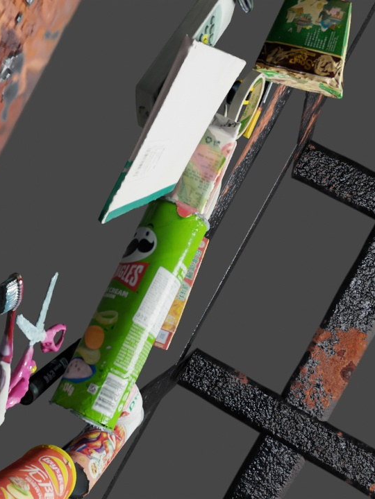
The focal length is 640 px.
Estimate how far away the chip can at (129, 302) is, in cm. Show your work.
Edge pixels: (179, 210), (81, 418)
Real span across the line of sight ≈ 23.2 cm
Apparent span = √((179 − 81)² + (418 − 210)²) = 230 px
Depth = focal length × real span / apparent span = 640 × 23.2 / 230 = 64.6 cm
